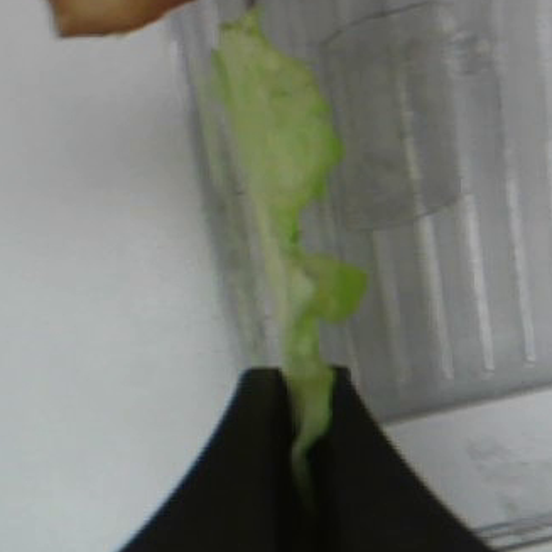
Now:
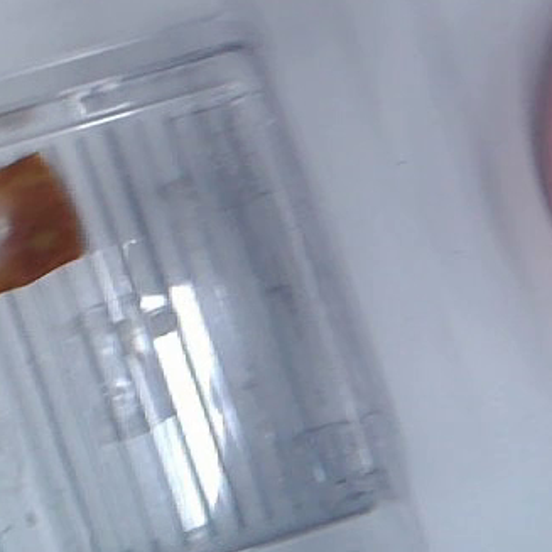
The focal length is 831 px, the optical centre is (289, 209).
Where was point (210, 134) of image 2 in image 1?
out of view
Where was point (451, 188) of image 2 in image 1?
out of view
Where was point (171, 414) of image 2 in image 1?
[457, 194]
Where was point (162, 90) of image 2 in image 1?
out of view
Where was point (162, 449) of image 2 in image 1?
[437, 243]
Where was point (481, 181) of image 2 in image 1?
out of view
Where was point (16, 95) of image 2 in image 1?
out of view
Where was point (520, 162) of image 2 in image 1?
out of view
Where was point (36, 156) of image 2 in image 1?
out of view
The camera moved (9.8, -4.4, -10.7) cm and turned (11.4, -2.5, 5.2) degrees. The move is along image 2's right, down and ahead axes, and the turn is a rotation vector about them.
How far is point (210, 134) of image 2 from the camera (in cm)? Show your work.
Same point in image 1: out of view, so can't triangulate
Depth by eye: about 31.2 cm
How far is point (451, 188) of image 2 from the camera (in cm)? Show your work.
Same point in image 1: out of view, so can't triangulate
Depth by eye: about 31.9 cm
